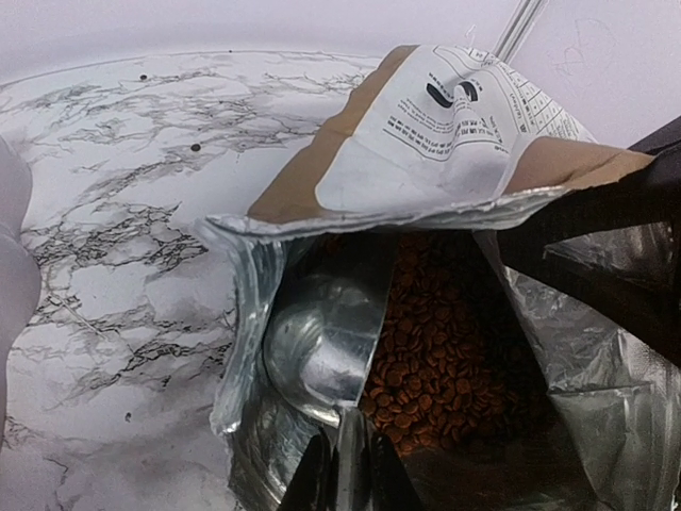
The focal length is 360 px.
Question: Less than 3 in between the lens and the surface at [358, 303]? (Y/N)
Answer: N

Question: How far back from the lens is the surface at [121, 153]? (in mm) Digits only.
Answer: 268

